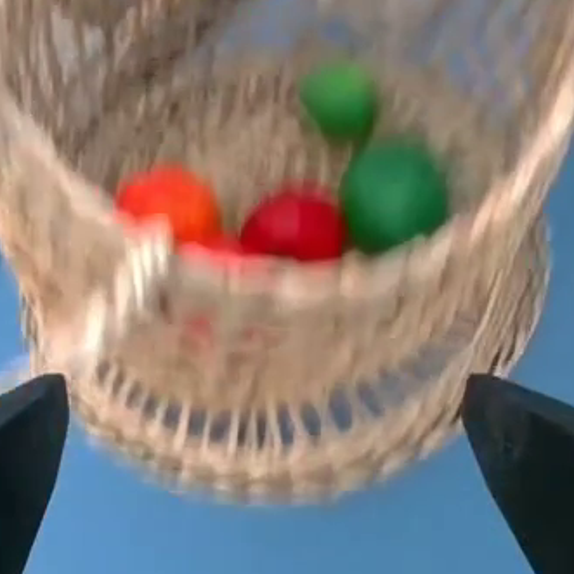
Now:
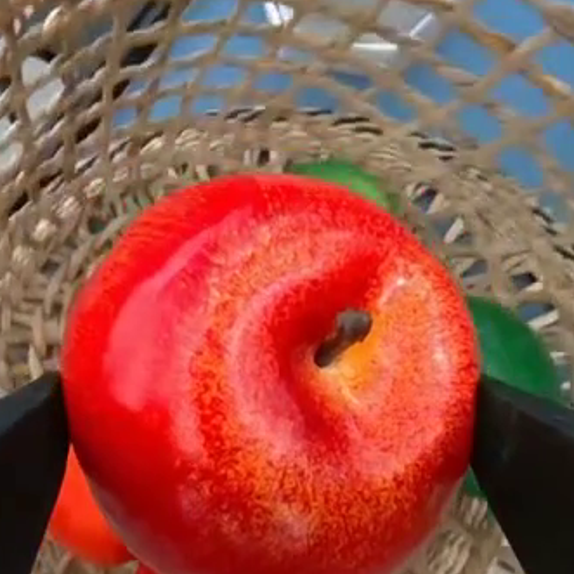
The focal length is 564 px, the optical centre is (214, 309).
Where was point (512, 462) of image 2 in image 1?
on the gripper
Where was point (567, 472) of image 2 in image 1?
on the gripper
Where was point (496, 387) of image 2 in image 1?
on the gripper
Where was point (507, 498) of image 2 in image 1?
on the gripper
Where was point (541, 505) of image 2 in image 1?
on the gripper
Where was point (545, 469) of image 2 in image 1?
on the gripper
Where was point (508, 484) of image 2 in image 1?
on the gripper
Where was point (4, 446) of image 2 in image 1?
on the gripper
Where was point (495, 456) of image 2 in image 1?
on the gripper
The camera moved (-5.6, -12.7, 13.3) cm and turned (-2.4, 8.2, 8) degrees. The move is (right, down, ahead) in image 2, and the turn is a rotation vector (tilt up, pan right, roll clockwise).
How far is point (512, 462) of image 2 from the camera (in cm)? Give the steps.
Match in image 1: it moves with the camera, so can't triangulate
Estimated depth ~ 9.0 cm
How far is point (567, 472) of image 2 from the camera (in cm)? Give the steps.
Match in image 1: it moves with the camera, so can't triangulate
Estimated depth ~ 7.8 cm
